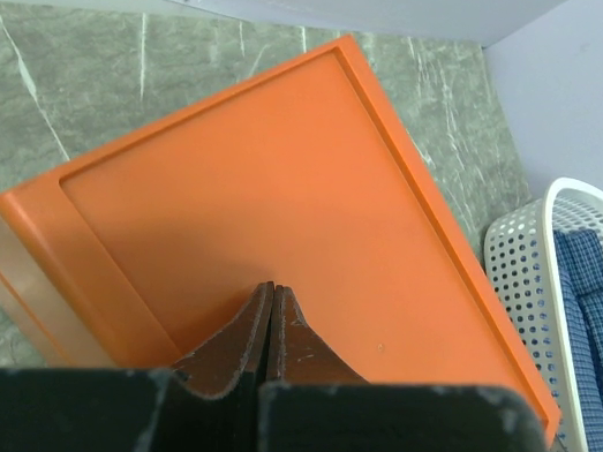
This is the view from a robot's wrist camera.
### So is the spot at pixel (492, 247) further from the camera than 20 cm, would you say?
yes

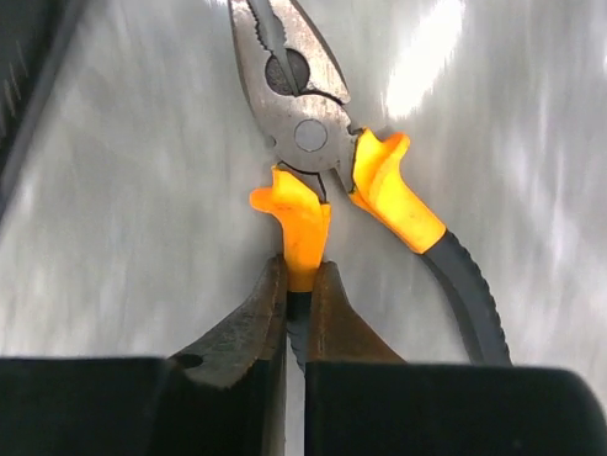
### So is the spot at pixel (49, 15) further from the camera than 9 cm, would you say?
yes

